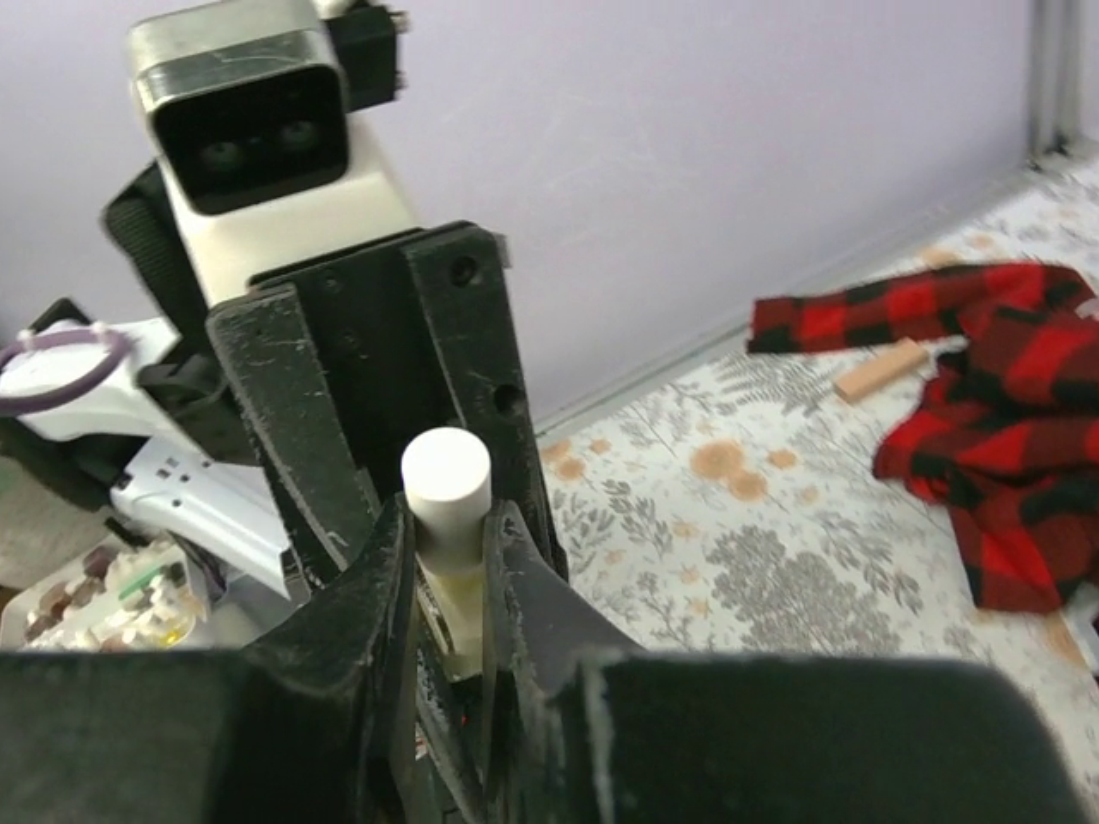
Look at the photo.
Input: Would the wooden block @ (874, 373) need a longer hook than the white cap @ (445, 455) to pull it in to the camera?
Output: yes
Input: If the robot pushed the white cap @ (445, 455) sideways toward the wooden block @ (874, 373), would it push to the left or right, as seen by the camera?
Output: right
